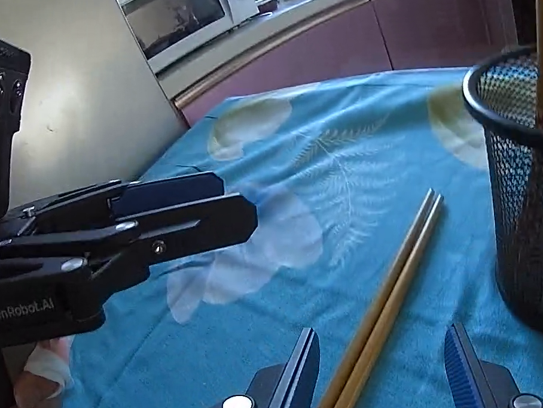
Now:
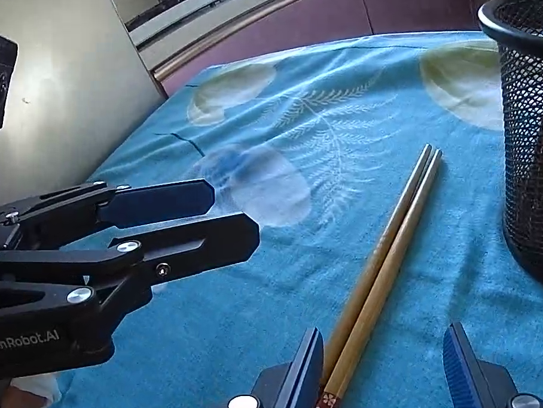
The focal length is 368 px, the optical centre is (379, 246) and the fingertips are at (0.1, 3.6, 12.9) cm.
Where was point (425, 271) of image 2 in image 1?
[423, 313]
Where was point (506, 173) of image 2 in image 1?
[495, 226]
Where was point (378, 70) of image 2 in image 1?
[387, 110]
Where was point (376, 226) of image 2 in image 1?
[381, 269]
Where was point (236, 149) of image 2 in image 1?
[254, 187]
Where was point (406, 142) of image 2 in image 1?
[412, 185]
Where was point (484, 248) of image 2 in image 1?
[477, 292]
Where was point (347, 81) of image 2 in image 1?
[358, 121]
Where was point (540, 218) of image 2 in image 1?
[524, 268]
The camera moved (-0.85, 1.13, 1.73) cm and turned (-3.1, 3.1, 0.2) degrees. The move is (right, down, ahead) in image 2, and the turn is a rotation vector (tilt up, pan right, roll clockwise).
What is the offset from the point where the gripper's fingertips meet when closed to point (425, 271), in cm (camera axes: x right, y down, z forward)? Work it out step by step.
Same point in image 1: (423, 313)
Lens distortion: small
With the camera's turn undone = (423, 313) rotated by (3.1, -3.1, -0.2) degrees = (403, 292)
Parallax in x = 403 - 425 = -22 px
Pixels from centre = 403 - 379 = 24 px
Depth = (focal length * move right - pixels from centre * move ahead) / parallax = (368 * (-0.85) - 24 * 1.73) / (-22) = (-312.8 - 41.52) / (-22) = -354.32 / (-22) = 16.1 cm
Right of the camera = (x - centre x) * depth / focal length = (425 - 379) * 16.1 / 368 = 2.0 cm
Down from the camera = (y - centre y) * depth / focal length = (271 - 246) * 16.1 / 368 = 1.1 cm
From the fingertips = (right, down, depth) - fingertips = (2.0, 1.1, 16.1) - (0.1, 3.6, 12.9) = (1.9, -2.5, 3.2) cm
Is that point where the fingertips would close? no
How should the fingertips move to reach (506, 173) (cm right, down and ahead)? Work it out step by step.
Same point in image 1: (495, 226)
Lens distortion: too large to triangulate
Depth by eye: about 13.6 cm
Right of the camera: about 5.0 cm
Down from the camera: about -2.8 cm
From the fingertips = (right, down, depth) - fingertips = (5.0, -2.8, 13.6) - (0.1, 3.6, 12.9) = (4.9, -6.4, 0.7) cm
Is that point where the fingertips would close? no
